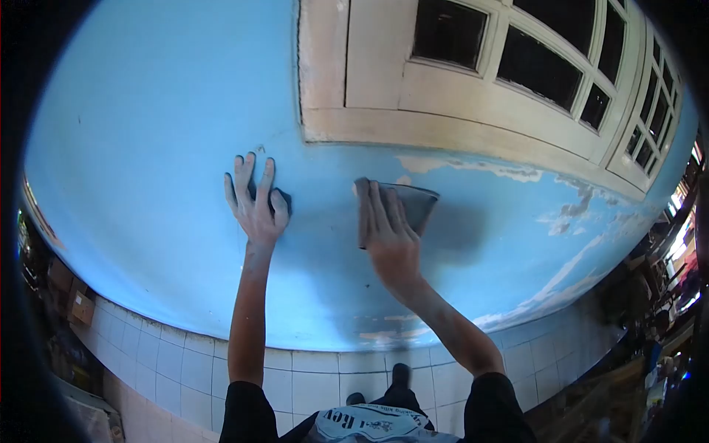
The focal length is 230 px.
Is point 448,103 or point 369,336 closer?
point 448,103

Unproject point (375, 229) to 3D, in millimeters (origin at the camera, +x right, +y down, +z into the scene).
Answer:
(11, 3, 279)

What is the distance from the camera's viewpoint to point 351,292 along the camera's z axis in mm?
609

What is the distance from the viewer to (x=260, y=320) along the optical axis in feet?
1.052

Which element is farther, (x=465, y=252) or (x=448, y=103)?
(x=465, y=252)

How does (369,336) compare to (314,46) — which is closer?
(314,46)

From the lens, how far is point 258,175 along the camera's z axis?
0.895 feet

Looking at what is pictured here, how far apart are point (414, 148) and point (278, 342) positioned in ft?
4.084

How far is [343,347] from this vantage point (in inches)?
45.93

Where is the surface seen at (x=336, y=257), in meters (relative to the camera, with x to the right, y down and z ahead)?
(-0.063, 0.063, 0.463)

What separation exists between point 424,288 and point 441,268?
0.802 ft

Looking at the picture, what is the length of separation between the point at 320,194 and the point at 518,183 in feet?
1.072

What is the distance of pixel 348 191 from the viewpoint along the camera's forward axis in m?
0.322

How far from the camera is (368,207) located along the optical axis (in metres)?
0.290

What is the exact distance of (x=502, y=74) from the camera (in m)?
0.313

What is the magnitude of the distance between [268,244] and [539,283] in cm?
95.4

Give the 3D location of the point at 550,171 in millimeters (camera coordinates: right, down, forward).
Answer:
(326, -97, 296)

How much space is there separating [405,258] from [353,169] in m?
0.133

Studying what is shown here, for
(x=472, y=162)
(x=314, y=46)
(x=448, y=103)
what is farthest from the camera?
(x=472, y=162)

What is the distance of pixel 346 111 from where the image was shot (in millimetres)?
233

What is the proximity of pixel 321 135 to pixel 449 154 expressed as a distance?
16.8 centimetres

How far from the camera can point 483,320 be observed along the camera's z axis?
1.005 m

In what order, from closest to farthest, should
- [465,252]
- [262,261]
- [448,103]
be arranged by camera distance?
[448,103], [262,261], [465,252]
